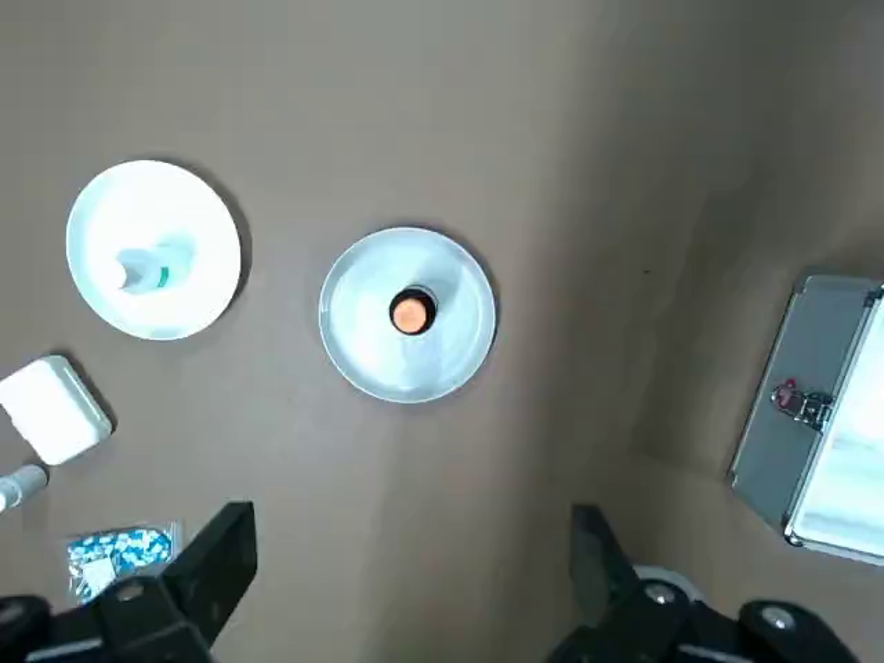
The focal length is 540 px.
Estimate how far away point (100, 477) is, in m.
0.619
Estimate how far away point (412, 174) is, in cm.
55.3
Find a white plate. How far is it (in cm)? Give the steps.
Location: (394, 366)
Edge pixels: (319, 315), (495, 315)
Size in pixels = 495 - 319 = 176 px
Real size ≈ 18.6 cm
Depth = focal length × real size / size in pixels = 540 × 18.6 / 176 = 57.1 cm
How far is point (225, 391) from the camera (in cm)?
59.8
